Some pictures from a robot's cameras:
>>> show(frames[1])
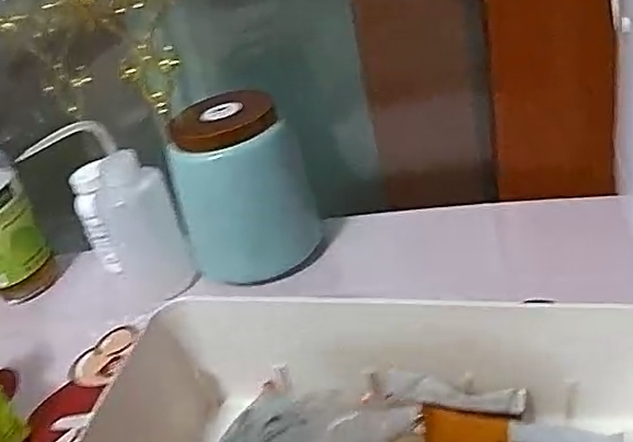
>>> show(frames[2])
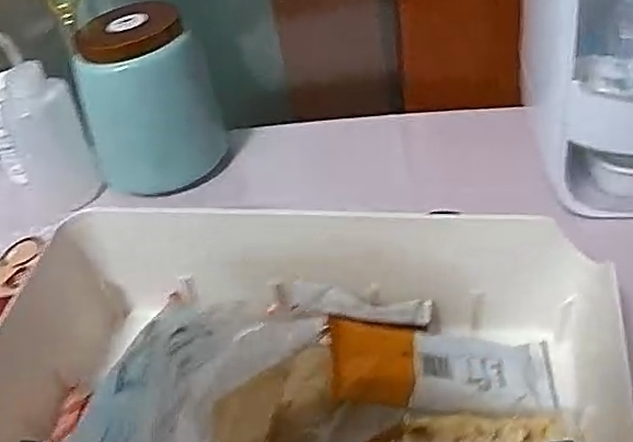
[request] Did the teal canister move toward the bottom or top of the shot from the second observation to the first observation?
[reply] bottom
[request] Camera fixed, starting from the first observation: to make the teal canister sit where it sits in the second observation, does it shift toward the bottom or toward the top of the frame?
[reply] toward the top
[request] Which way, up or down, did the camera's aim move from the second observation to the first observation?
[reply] up
